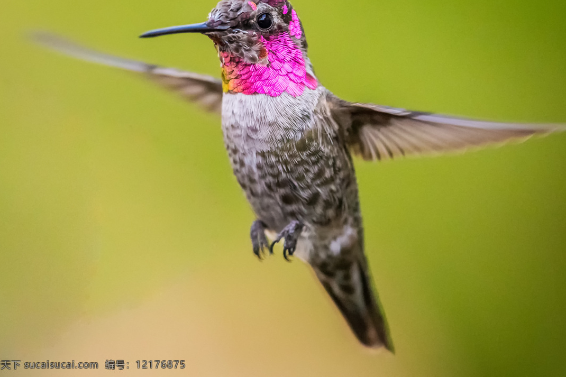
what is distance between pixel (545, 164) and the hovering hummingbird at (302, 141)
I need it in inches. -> 4.3 inches
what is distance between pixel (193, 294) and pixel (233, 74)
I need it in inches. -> 2.8 inches
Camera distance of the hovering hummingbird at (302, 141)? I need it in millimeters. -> 144 millimeters
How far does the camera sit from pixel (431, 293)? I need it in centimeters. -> 21.1 centimeters
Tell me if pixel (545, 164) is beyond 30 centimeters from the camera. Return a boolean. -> false
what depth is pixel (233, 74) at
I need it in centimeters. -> 13.9 centimeters
